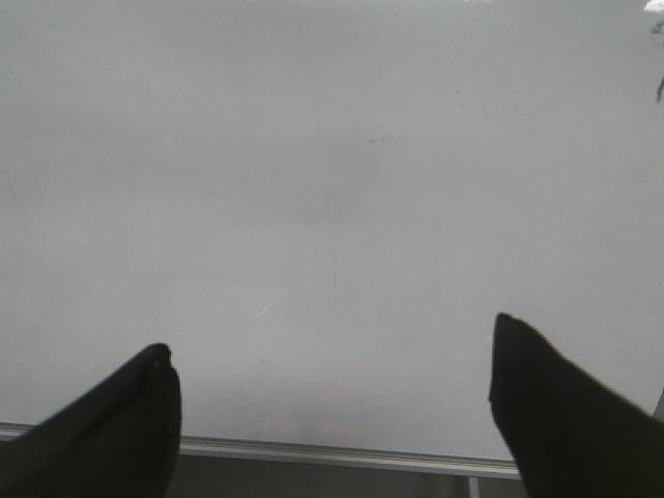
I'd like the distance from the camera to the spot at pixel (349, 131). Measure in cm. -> 30.3 cm
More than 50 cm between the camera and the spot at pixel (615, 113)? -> no
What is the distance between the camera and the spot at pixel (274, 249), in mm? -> 339 mm
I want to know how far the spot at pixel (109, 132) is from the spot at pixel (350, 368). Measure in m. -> 0.228 m
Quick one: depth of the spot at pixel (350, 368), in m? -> 0.377 m
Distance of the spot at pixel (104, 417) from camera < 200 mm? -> yes
